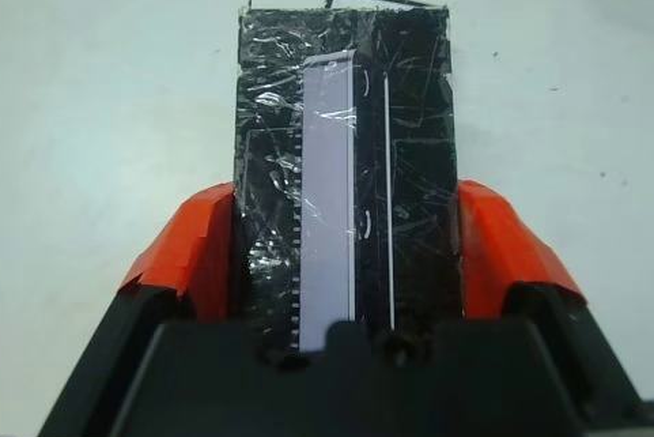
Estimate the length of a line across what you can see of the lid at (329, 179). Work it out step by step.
Physical span ≈ 6.2 cm
Endpoints: (234, 180), (456, 178)
Span in the image = √((456 − 234)² + (180 − 178)²) = 222 px
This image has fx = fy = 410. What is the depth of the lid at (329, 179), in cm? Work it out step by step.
Distance = focal length × physical span / span in the image = 410 × 6.2 / 222 = 11.5 cm
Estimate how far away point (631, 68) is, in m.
0.205
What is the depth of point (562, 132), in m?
0.179
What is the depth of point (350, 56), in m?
0.122
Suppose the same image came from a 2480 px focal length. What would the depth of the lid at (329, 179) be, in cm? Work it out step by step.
Distance = focal length × physical span / span in the image = 2480 × 6.2 / 222 = 69.3 cm
